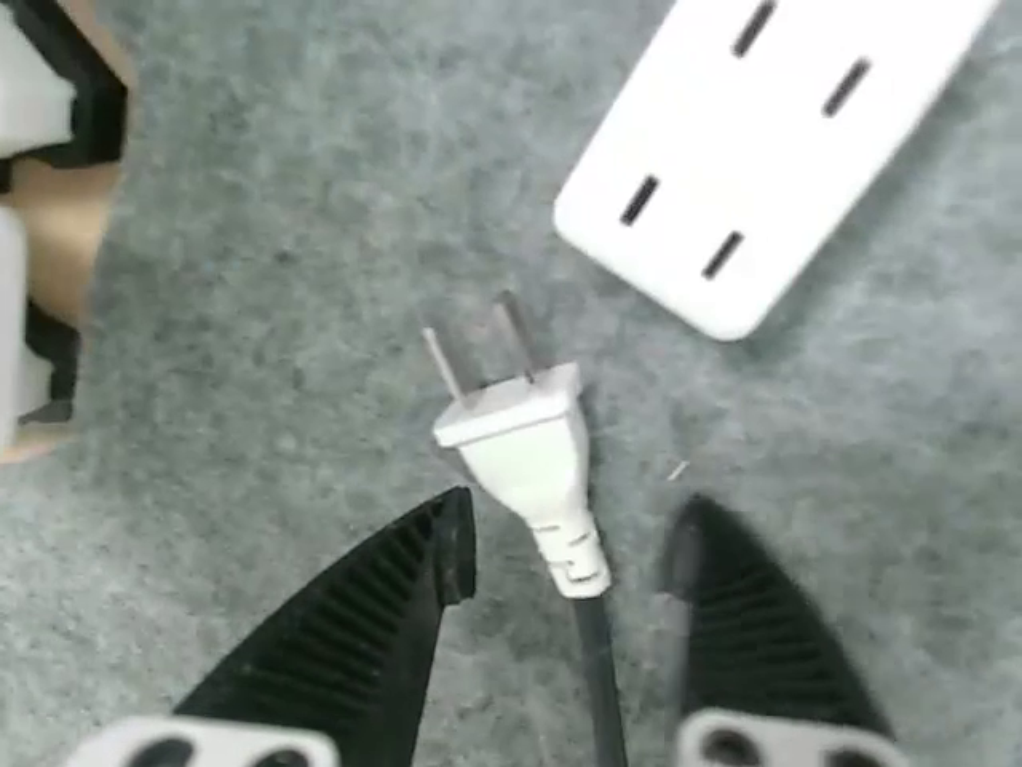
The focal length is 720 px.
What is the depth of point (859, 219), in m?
0.105
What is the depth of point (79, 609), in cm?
17.2
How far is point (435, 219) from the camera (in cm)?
11.9
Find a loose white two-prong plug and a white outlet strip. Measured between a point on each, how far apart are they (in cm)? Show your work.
Loose white two-prong plug: at (521, 429), depth ≈ 11.7 cm
White outlet strip: at (783, 143), depth ≈ 8.8 cm
Gap in the image plane ≈ 4.9 cm
Depth gap = 11.7 - 8.8 = 2.9 cm
Total distance = √(gap in the image plane² + depth gap²) = √(4.9² + 2.9²) = 5.7 cm
